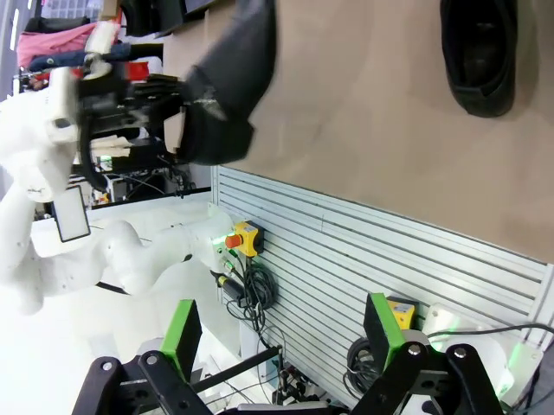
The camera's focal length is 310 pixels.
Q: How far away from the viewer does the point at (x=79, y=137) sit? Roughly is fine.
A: About 34cm
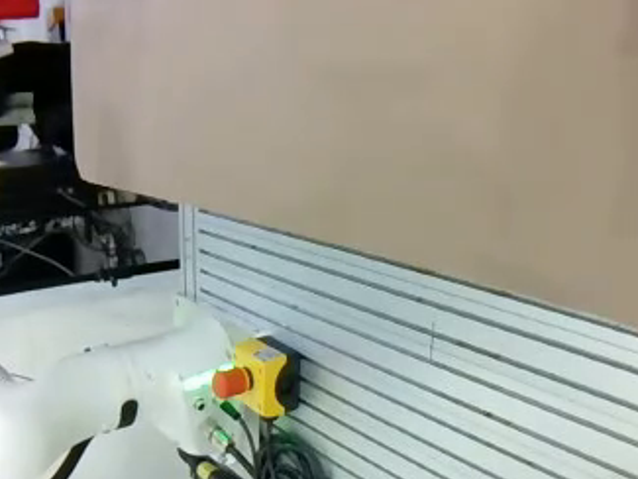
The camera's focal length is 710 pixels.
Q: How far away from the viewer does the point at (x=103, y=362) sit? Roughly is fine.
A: About 90cm
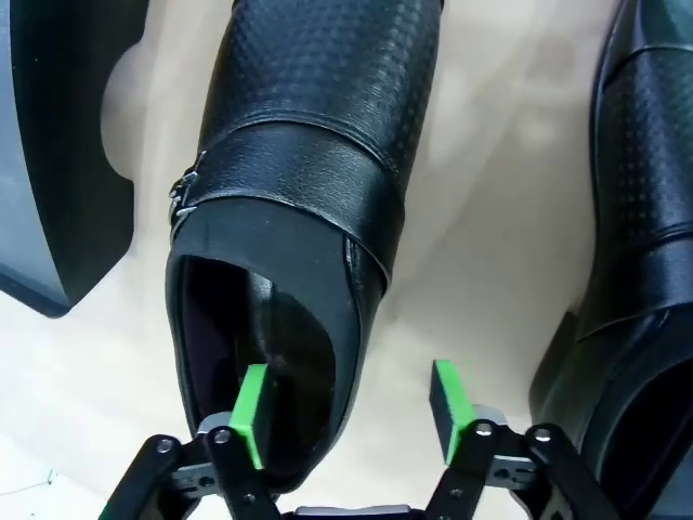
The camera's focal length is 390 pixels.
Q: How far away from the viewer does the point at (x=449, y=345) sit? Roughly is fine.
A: About 20cm
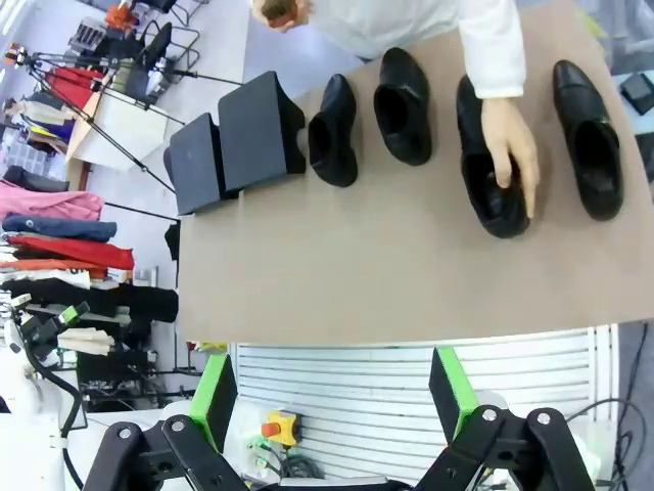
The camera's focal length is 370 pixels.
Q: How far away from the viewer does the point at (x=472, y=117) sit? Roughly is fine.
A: About 48cm
